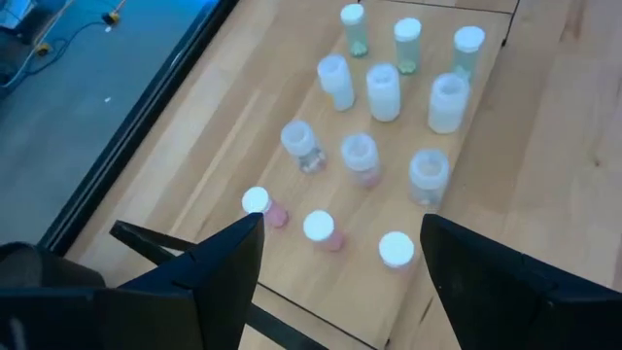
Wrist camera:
Depth comparison between pixel [180, 158] and pixel [480, 212]: which is farther? pixel [180, 158]
camera to pixel [456, 324] distance pls
Answer in cm. 8.5
Does pixel [94, 260] appear deeper in the image than pixel [83, 152]? Nope.
Quick one: depth of pixel [181, 130]? Answer in cm. 49.8
Guess how far pixel [9, 200] is from the lens. Answer in cm. 185.4
distance pixel [9, 200] and pixel [181, 130]
Answer in cm. 211.1
